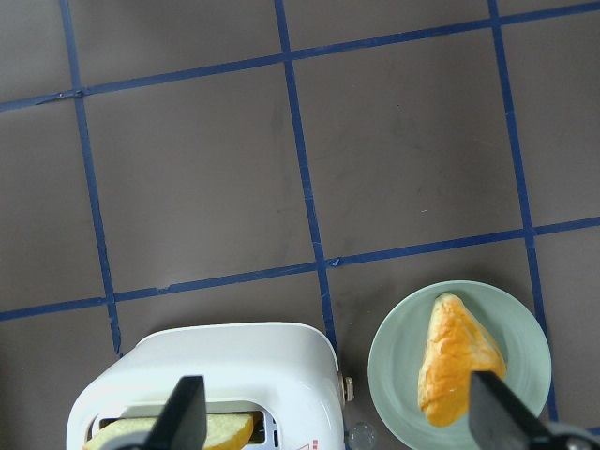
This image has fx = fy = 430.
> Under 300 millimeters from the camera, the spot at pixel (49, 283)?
No.
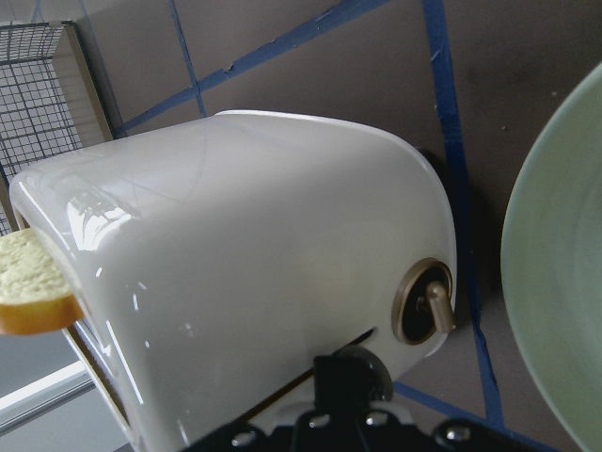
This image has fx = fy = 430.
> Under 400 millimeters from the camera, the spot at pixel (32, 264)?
Yes.
